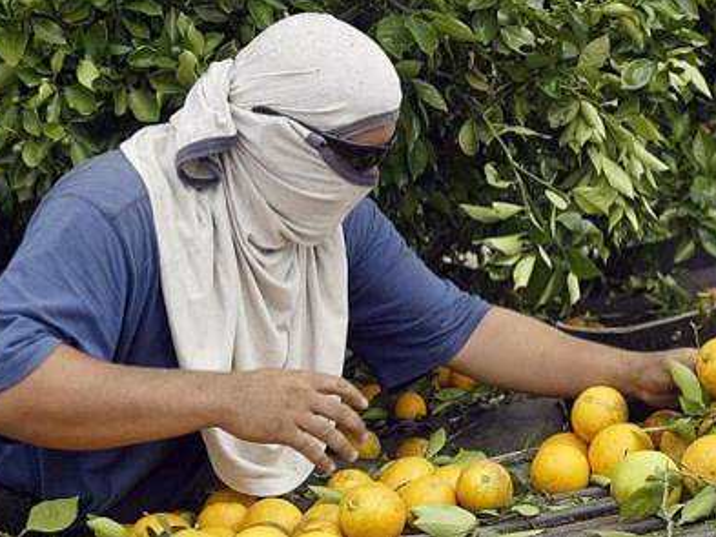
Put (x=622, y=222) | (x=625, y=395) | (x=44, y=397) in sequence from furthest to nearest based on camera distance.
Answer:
(x=622, y=222) > (x=625, y=395) > (x=44, y=397)

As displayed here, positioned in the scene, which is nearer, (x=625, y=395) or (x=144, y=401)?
(x=144, y=401)

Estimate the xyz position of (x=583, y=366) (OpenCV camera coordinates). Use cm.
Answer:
(47, 21, 305)

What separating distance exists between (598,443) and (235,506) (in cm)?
68

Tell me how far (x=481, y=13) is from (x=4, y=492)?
1.39m

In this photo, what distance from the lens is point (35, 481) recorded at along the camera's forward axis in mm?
2680

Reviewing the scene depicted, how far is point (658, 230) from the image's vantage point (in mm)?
3695

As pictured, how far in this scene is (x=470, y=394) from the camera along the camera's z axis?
3408mm

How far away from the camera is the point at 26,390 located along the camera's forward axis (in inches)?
91.9

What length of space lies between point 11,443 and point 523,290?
1416 mm

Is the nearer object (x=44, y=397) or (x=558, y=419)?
(x=44, y=397)

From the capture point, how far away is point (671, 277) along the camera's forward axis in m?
4.14

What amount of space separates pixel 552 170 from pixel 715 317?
1.82ft

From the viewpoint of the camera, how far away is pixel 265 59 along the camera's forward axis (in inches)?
104

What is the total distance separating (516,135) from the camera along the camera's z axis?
3446mm

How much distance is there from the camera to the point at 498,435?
3307mm

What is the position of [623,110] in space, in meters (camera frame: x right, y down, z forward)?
(0.63, -0.38, 3.44)

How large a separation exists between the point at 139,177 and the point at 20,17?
61 centimetres

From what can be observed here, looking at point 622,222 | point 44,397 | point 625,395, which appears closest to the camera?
point 44,397

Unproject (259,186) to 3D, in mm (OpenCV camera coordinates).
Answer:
(-179, -150, 2681)

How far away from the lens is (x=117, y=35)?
3162mm

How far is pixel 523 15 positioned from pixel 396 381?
85 cm

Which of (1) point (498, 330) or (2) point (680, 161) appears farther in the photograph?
(2) point (680, 161)
